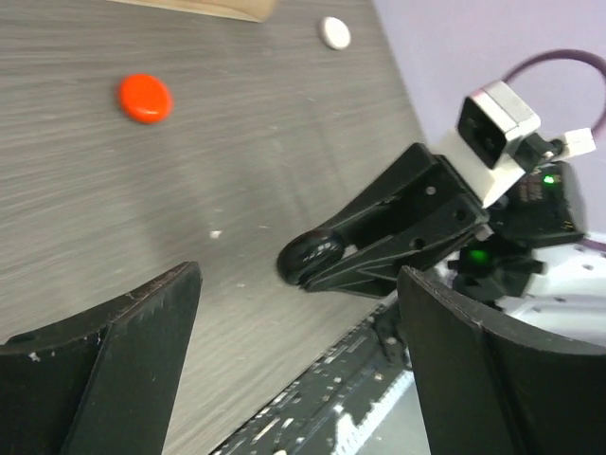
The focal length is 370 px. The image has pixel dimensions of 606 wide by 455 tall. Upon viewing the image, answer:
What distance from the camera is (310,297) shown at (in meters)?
0.472

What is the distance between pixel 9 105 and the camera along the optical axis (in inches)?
12.06

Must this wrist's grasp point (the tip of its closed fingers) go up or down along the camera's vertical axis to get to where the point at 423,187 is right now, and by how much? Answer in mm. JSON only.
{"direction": "up", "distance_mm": 47}

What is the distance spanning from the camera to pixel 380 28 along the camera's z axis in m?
0.718

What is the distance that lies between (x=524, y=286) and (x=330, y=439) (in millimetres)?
283

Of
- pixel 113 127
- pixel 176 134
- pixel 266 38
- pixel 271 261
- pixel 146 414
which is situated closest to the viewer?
pixel 146 414

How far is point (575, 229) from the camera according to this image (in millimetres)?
281

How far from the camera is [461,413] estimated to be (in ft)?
0.300

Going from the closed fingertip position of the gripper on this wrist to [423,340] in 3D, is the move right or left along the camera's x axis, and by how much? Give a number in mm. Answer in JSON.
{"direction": "right", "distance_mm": 41}

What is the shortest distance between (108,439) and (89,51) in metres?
0.389

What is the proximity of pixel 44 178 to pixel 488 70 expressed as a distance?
70.4 centimetres

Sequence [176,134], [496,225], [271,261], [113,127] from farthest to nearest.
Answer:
[271,261] → [176,134] → [113,127] → [496,225]

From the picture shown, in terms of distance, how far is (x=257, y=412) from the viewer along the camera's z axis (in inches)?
15.56

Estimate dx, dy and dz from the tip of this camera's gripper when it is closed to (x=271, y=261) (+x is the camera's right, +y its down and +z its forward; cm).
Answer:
(-3.6, 2.1, 29.4)

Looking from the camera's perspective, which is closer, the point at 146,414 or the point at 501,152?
the point at 146,414

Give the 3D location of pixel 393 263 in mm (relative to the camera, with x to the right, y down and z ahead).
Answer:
(64, 24, 265)

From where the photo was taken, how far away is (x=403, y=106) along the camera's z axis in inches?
28.18

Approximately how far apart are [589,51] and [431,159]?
527 millimetres

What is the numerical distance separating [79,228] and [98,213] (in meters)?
0.021

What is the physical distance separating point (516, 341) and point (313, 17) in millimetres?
633

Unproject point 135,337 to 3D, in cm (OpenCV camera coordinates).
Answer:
(-4.2, 2.7, 9.2)

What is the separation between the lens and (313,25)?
0.588 metres

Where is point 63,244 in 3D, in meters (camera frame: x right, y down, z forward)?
(-0.203, 0.013, 0.312)

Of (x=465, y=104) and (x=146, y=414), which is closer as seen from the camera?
(x=146, y=414)

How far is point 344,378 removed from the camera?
478mm

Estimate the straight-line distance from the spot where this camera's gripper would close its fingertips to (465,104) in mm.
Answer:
168

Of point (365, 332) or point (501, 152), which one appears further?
point (365, 332)
